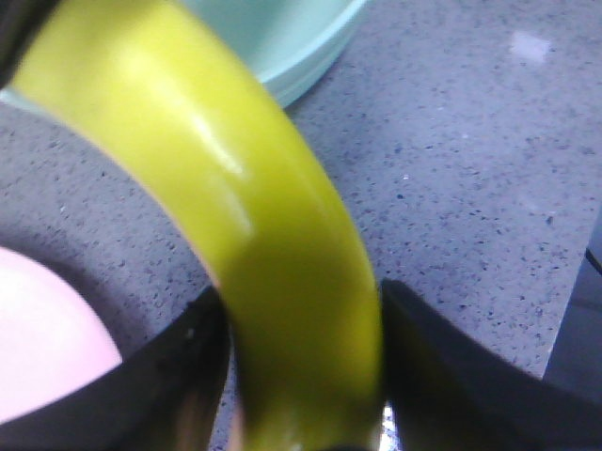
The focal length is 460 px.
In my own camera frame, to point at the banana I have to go up.
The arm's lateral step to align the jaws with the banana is 3.0 centimetres left.
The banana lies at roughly 8.5 centimetres from the camera.
